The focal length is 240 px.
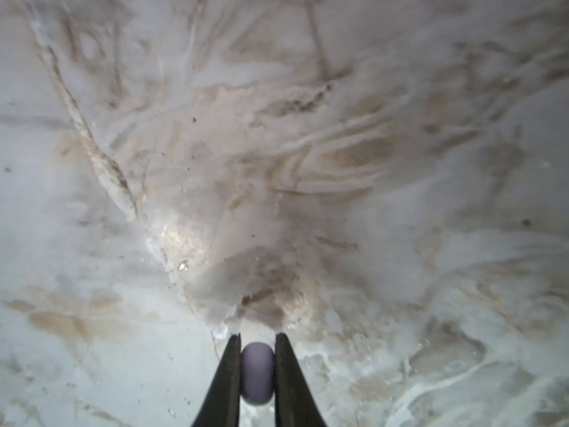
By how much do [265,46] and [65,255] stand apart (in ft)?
0.40

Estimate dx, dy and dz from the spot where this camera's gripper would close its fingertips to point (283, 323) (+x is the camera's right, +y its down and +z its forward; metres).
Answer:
(0.011, -0.001, 0.021)

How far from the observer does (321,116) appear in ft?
0.31

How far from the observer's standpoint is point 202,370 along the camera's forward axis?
4.64 inches

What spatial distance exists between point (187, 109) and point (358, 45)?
0.222ft

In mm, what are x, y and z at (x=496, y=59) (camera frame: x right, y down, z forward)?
(77, -53, 96)

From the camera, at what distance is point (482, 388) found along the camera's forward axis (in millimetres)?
132

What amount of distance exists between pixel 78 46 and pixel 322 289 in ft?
0.44

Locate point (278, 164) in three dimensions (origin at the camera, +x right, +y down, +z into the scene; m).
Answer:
(-0.003, -0.019, 0.098)

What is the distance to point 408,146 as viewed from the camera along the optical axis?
100 mm

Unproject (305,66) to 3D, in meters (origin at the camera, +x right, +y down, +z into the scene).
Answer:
(0.007, -0.052, 0.090)

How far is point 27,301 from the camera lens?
10.2 cm

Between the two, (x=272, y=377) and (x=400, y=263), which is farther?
(x=400, y=263)

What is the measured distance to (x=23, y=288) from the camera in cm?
10.1

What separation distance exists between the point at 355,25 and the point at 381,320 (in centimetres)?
11.6

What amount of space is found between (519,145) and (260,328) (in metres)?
0.13

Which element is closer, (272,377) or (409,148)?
(272,377)

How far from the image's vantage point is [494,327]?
0.405 feet

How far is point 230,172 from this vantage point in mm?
97

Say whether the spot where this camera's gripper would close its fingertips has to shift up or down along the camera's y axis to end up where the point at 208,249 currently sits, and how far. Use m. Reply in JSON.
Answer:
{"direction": "up", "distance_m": 0.034}

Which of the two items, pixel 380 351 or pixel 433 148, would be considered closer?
pixel 433 148

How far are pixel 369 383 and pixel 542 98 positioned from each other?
13.5 cm

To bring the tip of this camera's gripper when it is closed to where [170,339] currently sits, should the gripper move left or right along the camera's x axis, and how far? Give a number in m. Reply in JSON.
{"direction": "left", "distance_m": 0.045}

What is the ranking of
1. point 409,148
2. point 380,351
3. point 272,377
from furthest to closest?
point 380,351
point 409,148
point 272,377

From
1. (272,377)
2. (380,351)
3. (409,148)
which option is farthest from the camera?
(380,351)

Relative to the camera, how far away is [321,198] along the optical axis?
10.2 centimetres

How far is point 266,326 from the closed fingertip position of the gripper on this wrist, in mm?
21
